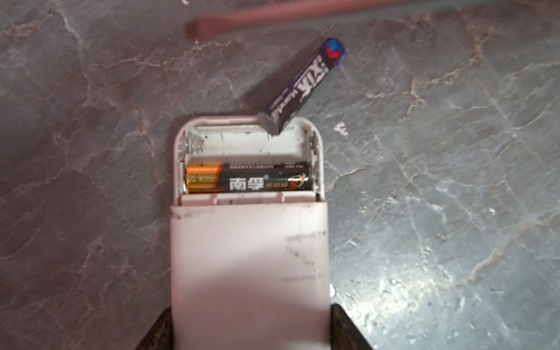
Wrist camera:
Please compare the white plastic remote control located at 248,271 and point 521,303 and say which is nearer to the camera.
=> The nearer one is the white plastic remote control located at 248,271.
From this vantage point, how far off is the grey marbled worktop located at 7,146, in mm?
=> Roughly 90 mm.
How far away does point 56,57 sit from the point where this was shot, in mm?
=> It's about 94 mm away.
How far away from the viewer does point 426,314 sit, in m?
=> Somewhere near 0.106 m.
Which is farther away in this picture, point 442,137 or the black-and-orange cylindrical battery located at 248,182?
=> point 442,137
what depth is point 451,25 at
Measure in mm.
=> The depth is 114 mm.
